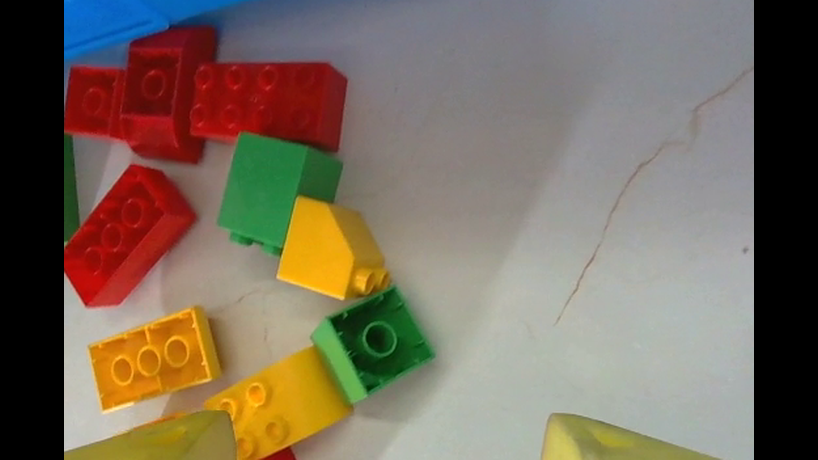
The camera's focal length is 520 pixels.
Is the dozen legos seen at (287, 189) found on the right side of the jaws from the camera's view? no
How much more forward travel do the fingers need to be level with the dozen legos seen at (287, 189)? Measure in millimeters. roughly 112 mm
